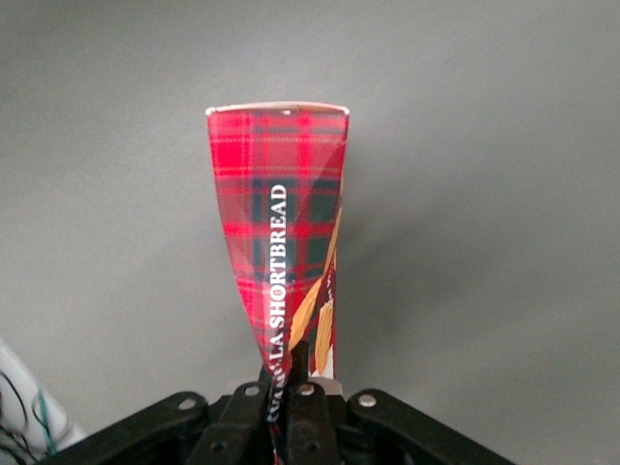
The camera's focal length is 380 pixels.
> Hey, which is nearer the camera, the point at (446, 274) or the red cookie box?
red cookie box
> depth of the point at (448, 123)
I need it in centimetres.
27.6
> Quick one: the point at (93, 108) or the point at (108, 378), which is farther out from the camera?
point at (108, 378)
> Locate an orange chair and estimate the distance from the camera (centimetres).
no orange chair visible
